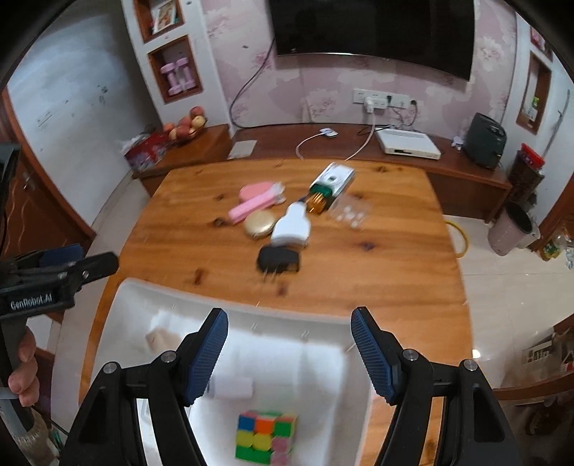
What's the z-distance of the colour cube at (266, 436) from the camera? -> Around 15.7 centimeters.
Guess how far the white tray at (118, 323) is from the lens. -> Somewhere near 22.4 centimeters.
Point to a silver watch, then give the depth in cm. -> This image doesn't seem to have a silver watch in it.
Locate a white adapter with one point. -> (292, 224)
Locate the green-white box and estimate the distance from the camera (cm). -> (330, 185), 38.0 centimeters
